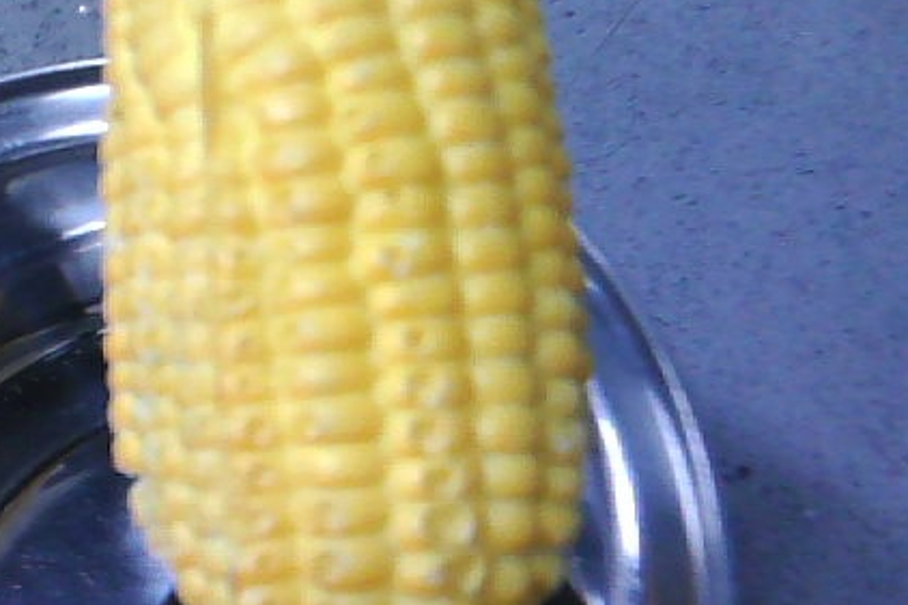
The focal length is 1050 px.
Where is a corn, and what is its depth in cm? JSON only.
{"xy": [343, 343], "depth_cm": 8.1}
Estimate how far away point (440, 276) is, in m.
0.083
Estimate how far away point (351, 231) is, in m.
0.082
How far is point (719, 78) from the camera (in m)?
0.435
